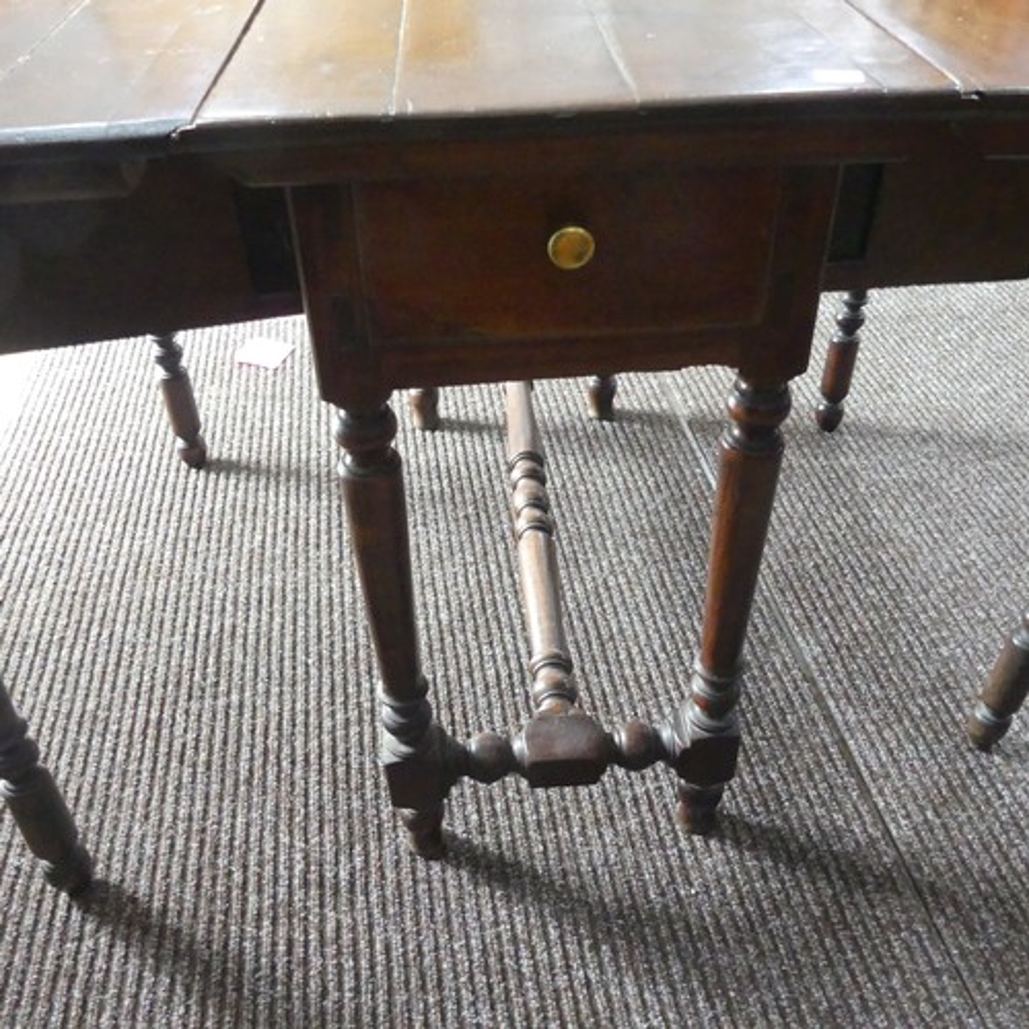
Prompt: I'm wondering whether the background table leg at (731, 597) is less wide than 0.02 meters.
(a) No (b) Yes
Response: (a) No

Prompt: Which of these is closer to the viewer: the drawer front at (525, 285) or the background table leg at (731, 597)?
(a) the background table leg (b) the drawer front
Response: (b) the drawer front

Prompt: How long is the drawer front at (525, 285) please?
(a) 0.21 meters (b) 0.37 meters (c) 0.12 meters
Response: (b) 0.37 meters

